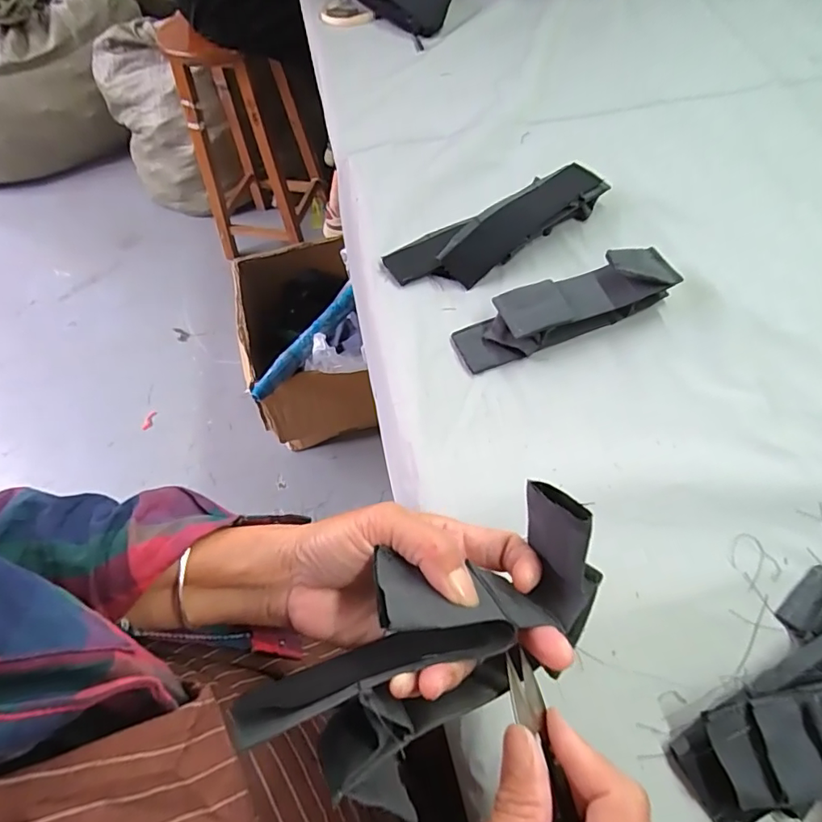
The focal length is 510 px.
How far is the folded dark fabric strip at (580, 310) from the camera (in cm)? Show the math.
Edge pixels: (456, 352), (670, 265)
Actual span: about 19.2 cm
Apparent span = sqrt((670 - 456)^2 + (352 - 265)^2) = 231 px
Depth = focal length * actual span / apparent span = 510 * 19.2 / 231 = 42.4 cm
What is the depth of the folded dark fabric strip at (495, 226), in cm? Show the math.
Edge pixels: (400, 285), (606, 182)
Actual span: about 22.0 cm
Apparent span = sqrt((606 - 400)^2 + (285 - 182)^2) = 230 px
Depth = focal length * actual span / apparent span = 510 * 22.0 / 230 = 48.8 cm
